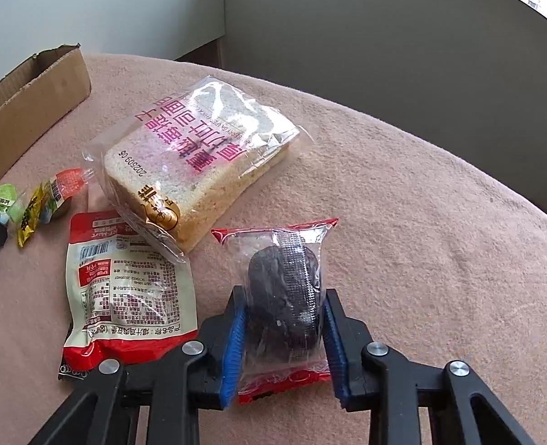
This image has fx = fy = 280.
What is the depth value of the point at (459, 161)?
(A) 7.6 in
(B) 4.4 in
A
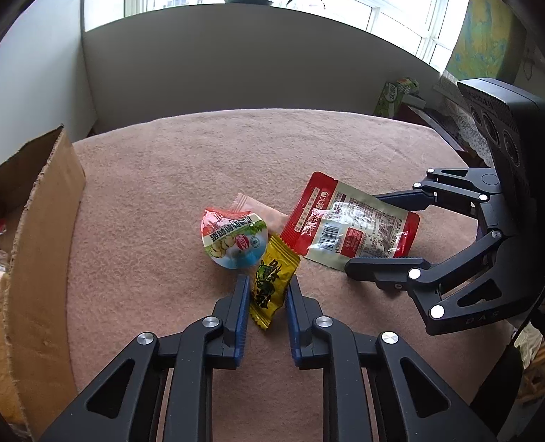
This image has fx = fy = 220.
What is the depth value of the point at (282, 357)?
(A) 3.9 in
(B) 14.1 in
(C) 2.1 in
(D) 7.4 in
A
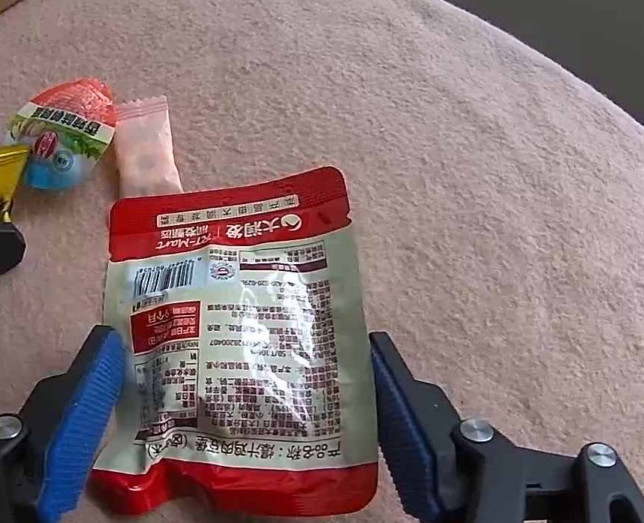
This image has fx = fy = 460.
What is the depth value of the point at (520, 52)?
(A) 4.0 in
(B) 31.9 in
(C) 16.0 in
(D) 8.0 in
D
